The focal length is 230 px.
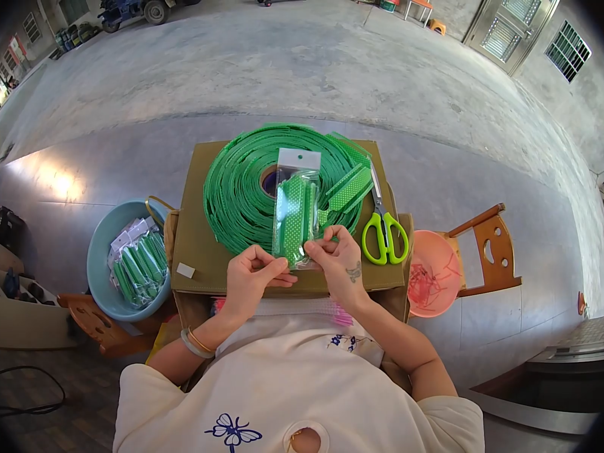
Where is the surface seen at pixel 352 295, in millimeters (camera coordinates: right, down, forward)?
(69, 92, 299)

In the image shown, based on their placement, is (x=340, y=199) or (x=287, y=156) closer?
(x=287, y=156)

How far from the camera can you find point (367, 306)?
0.978 feet

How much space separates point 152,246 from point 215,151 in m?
0.317

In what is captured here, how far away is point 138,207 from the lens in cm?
59.0

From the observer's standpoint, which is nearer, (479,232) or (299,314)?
(299,314)

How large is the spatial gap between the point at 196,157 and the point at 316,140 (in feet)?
0.910

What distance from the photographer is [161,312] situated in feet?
1.725

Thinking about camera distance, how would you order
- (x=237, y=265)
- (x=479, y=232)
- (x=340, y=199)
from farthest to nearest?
(x=479, y=232) > (x=340, y=199) > (x=237, y=265)

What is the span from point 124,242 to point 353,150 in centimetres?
66.9

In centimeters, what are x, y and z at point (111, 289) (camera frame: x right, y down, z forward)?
(-58.2, 19.4, 51.3)

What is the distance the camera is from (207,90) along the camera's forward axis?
1259 millimetres

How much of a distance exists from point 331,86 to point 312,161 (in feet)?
4.110

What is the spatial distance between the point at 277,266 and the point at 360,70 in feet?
5.578

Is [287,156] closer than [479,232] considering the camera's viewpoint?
Yes

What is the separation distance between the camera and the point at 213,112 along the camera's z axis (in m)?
1.154

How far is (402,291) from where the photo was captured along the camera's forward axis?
0.442 meters

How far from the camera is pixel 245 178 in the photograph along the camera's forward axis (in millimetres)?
409

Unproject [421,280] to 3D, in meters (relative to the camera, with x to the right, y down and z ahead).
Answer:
(0.375, 0.167, 0.640)

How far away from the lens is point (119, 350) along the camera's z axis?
13.81 inches

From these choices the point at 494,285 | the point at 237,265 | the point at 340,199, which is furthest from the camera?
the point at 494,285

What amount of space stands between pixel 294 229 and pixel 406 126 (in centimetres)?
127.4

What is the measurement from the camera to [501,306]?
2.717ft
